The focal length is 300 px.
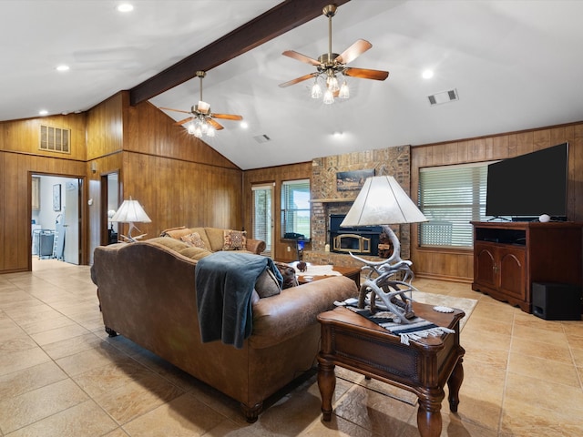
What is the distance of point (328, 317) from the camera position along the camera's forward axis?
1665mm

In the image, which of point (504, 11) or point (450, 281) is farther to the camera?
point (450, 281)

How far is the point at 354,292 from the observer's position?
232cm

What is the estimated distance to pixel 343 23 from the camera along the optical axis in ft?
12.1

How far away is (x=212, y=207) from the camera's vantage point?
801 centimetres

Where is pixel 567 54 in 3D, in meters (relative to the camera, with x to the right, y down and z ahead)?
(3.13, -1.87, 3.44)

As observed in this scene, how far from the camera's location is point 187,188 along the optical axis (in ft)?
24.3

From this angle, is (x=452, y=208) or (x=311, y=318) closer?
(x=311, y=318)

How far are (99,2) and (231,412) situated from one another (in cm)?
354

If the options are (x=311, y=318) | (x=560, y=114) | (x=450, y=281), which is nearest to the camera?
(x=311, y=318)

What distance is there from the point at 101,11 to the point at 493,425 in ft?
14.8

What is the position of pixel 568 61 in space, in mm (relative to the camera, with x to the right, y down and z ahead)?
(3243, -1837, 3537)

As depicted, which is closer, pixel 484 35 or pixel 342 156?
pixel 484 35

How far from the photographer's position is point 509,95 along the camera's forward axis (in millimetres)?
4242

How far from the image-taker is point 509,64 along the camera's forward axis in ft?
12.3

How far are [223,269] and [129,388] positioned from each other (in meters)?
1.23

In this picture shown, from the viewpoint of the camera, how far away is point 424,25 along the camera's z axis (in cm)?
346

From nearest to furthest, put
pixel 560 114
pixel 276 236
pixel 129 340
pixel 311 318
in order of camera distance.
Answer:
pixel 311 318
pixel 129 340
pixel 560 114
pixel 276 236

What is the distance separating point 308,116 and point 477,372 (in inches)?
191

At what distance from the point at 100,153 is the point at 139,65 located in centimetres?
285

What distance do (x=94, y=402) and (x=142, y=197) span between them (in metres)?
5.28

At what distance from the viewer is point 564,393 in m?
2.04

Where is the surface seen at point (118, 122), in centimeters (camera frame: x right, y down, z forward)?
(-356, -198, 625)
